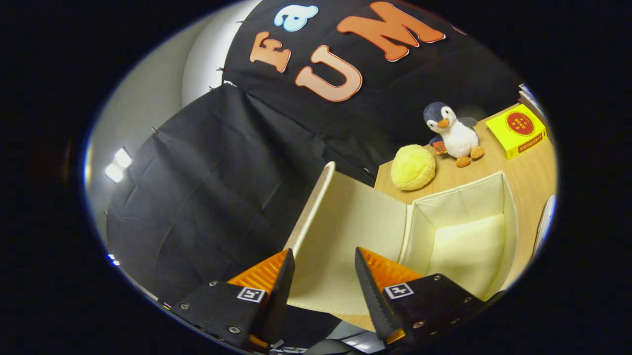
the toy penguin located at <453, 134> further from lens than point <390, 212>
Answer in JSON.
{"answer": true}

67 centimetres: is the round yellow plush ball located at <413, 167> farther than that from the camera? Answer in JSON.
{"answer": false}

19 centimetres: is point <432, 202> farther than that from the camera? Answer in JSON.
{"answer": true}

Work out how far point <353, 67> is from the camera's viewpoint. (Unit: centimetres) Answer in JSON.
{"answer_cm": 53.0}

Which has more distance from the camera: point <390, 86> or point <377, 148>? Answer in JSON.
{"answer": "point <377, 148>"}

Range to point <429, 258> (centimetres)? Answer in JSON.
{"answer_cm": 27.9}

need distance point <390, 86> to the toy penguin located at <453, 134>
(Unit: centimetres) Answer in JSON.
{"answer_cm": 39.2}

